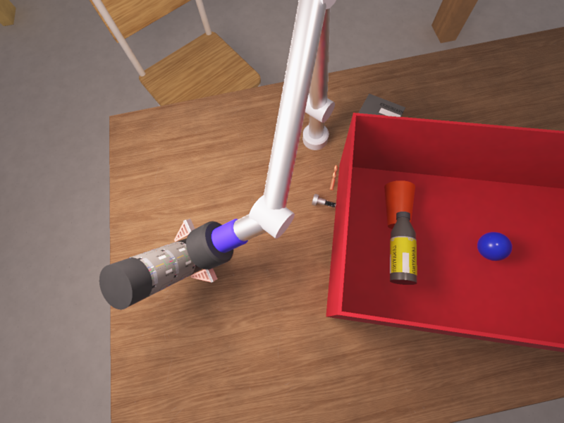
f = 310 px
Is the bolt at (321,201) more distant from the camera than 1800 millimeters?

No

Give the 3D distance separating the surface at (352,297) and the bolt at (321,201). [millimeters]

242

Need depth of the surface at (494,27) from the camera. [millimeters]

2023

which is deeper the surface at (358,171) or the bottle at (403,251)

surface at (358,171)

